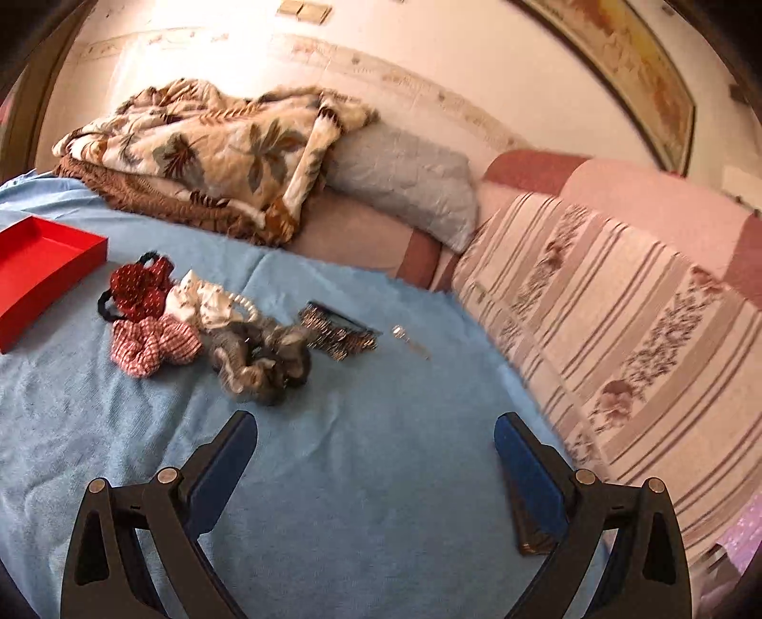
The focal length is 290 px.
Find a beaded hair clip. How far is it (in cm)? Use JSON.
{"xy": [338, 334], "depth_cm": 32.3}
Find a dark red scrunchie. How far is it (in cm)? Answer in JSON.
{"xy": [138, 291], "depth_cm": 23.2}
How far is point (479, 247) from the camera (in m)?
0.620
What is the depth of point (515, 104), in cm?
72.0
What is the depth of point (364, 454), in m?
0.236
